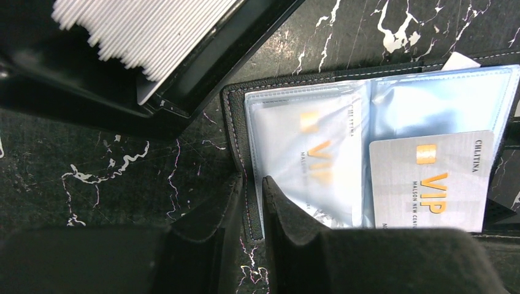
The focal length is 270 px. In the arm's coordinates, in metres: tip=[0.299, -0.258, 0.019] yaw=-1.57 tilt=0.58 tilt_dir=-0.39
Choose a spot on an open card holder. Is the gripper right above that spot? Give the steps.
Open card holder: pixel (235, 117)
Where the gripper would land: (248, 176)
Offset right in the picture ≈ -0.007 m
Offset up in the picture ≈ 0.036 m
Picture right, in the arm's axes = (cos(yaw), sin(yaw)) = (cos(-1.57), sin(-1.57)) = (0.001, -1.000)
Picture up, in the arm's axes = (-sin(yaw), cos(yaw)) = (1.000, 0.001)
Move = offset right * picture right + offset up * picture up = -0.007 * (0.001, -1.000) + 0.036 * (1.000, 0.001) = (0.036, 0.007) m
Target = tip + move = (0.299, -0.258) + (0.036, 0.007) = (0.335, -0.251) m
Length of the move = sqrt(0.036^2 + 0.007^2) = 0.037 m
Lined up (within 0.02 m)? 0.037 >= 0.02, so no
